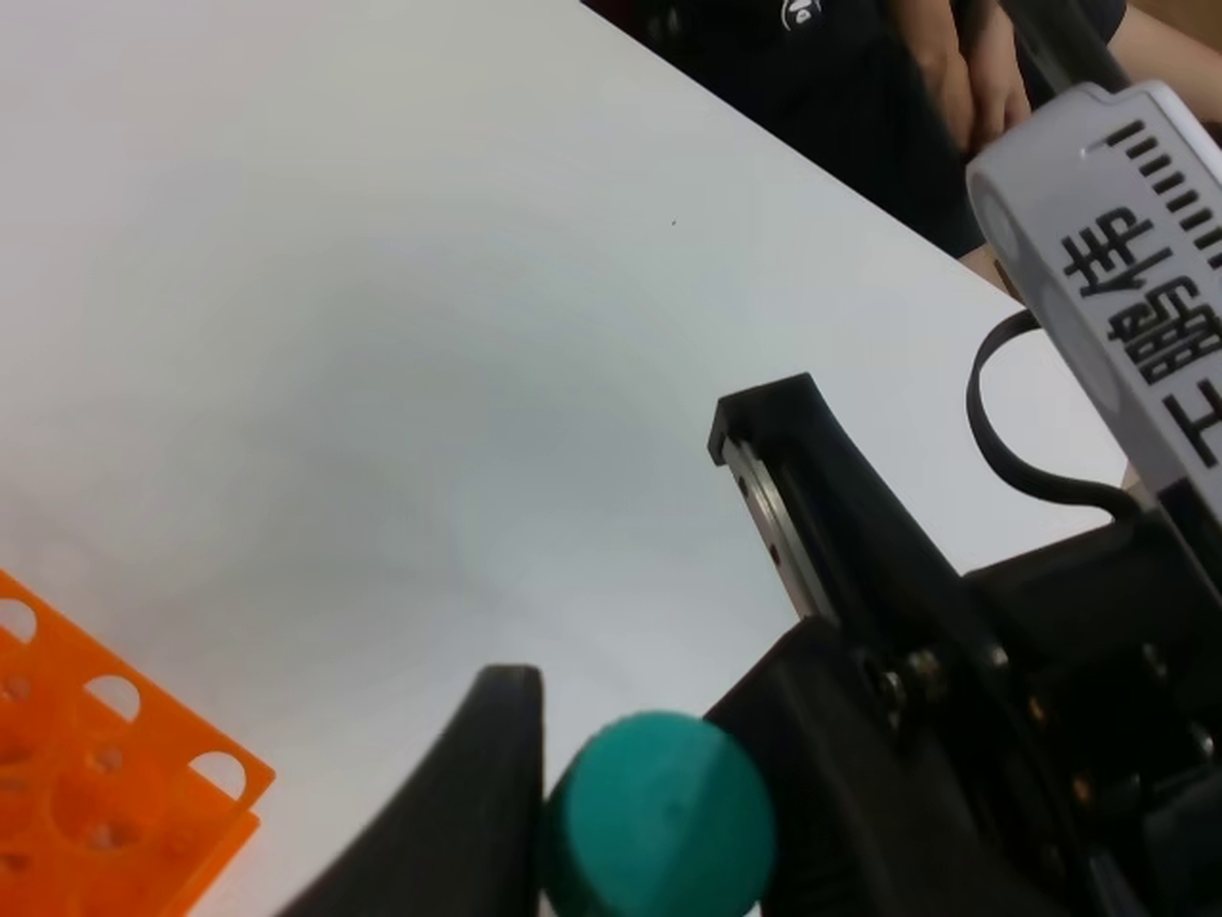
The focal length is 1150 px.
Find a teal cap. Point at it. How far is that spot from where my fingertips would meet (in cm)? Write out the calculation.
Where the fingertips would meet: at (653, 747), depth ~ 12.4 cm
Teal cap: at (659, 830), depth ~ 9.6 cm
Ahead = object depth - fingertip depth = 9.6 - 12.4 = -2.8 cm
Right of the fingertips ~ 0.0 cm
Down from the fingertips ~ 0.0 cm
Total distance = sqrt(ahead**2 + right**2 + down**2) = sqrt((-2.8)**2 + 0.0**2 + 0.0**2) = 2.8 cm
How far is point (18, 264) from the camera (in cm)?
41.9
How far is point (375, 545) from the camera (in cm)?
39.6
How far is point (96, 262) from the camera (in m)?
0.43
